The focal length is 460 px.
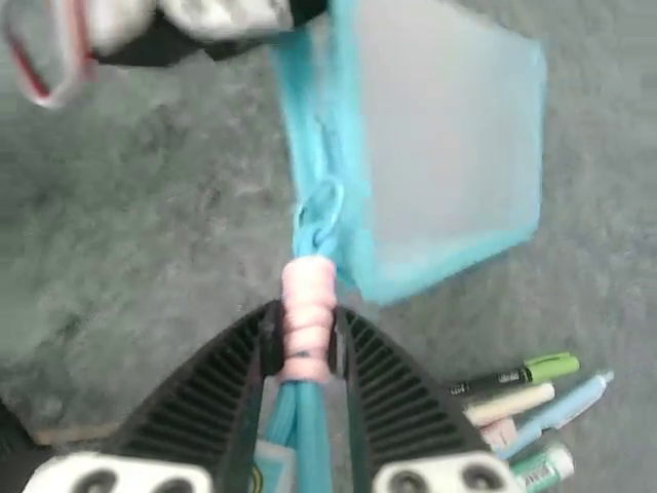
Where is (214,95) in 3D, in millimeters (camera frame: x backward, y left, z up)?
(-269, 72, 88)

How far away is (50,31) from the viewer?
0.805ft

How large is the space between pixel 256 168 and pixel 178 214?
0.171 feet

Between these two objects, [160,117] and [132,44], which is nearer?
[132,44]

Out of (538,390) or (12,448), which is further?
(538,390)

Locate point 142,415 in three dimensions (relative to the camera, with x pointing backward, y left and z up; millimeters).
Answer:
(-85, 36, -31)

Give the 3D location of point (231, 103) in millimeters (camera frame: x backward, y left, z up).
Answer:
(-272, 63, 84)

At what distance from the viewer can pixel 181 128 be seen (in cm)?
26.5

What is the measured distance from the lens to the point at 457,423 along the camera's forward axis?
8.8 cm

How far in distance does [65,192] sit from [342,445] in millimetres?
220

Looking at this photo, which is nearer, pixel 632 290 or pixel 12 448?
pixel 12 448

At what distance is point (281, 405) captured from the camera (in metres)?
0.124

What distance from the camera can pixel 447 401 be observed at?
0.094m

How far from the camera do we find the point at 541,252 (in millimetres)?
330

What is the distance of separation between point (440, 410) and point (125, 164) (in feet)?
0.757

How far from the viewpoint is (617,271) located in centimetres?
34.7

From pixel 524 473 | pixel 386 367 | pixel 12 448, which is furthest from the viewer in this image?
pixel 524 473

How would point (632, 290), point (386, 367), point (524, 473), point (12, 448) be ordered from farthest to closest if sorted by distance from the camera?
point (632, 290)
point (524, 473)
point (12, 448)
point (386, 367)

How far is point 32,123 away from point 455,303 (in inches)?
10.70

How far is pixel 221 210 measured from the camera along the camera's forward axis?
0.273 metres

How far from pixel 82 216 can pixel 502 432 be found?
0.290 meters

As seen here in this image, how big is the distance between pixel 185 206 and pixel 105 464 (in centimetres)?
21.0

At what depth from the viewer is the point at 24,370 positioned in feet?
0.816
